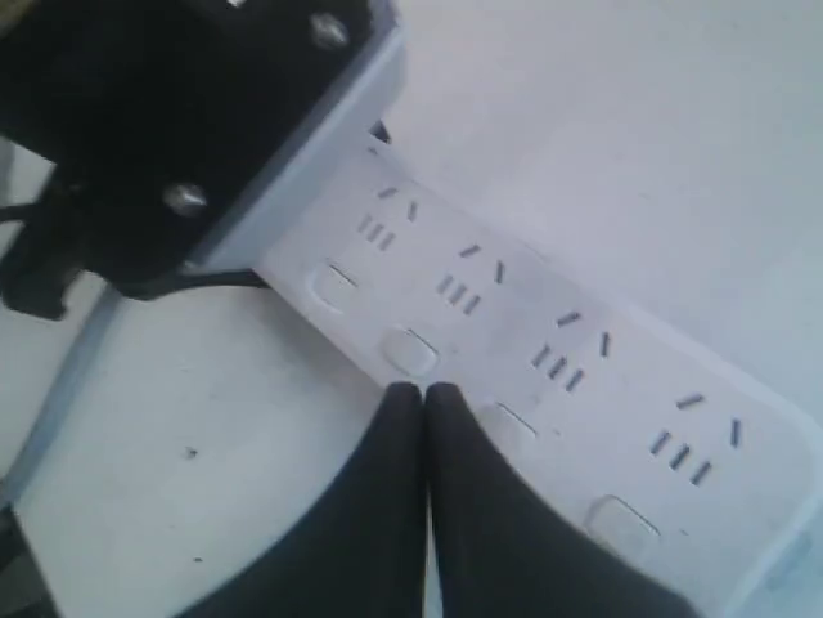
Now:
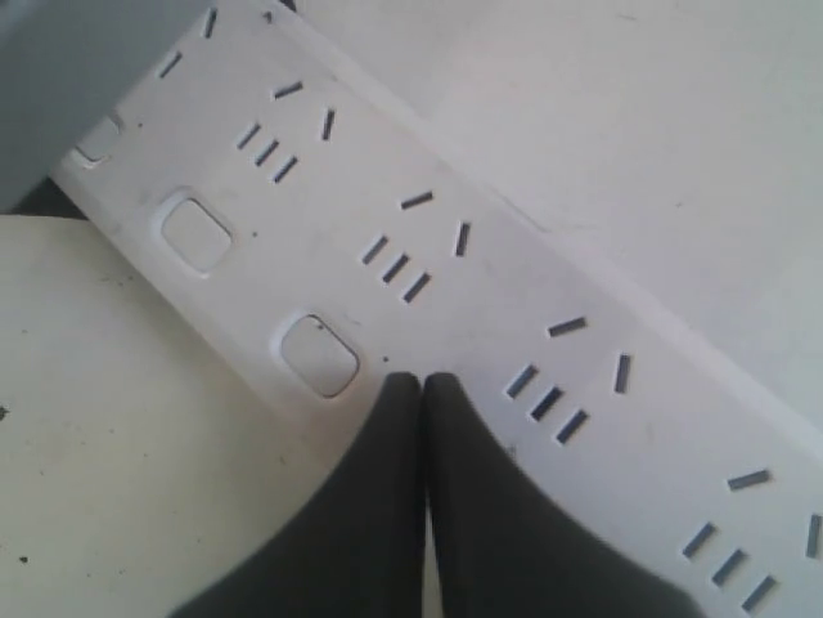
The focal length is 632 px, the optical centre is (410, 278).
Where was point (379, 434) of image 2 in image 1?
on the gripper
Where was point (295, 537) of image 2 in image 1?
on the gripper
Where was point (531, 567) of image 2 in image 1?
on the gripper
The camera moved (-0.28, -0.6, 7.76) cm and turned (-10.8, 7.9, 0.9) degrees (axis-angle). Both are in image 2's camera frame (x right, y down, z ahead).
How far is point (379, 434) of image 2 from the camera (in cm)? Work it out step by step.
In image 1: it moves with the camera, so can't triangulate
Estimated depth ≈ 10.1 cm
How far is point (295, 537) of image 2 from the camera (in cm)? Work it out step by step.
In image 1: it moves with the camera, so can't triangulate
Estimated depth ≈ 7.4 cm
